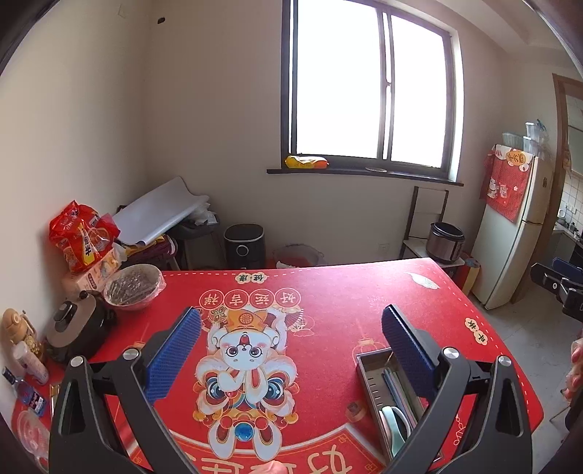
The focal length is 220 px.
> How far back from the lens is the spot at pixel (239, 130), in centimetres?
around 114.7cm
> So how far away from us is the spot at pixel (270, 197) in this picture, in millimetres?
around 1337mm
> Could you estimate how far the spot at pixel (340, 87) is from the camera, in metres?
around 1.164m
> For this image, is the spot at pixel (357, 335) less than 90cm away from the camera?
yes
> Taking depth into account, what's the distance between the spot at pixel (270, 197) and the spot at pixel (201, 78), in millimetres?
around 862mm
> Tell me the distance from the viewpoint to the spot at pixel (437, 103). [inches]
around 48.4in
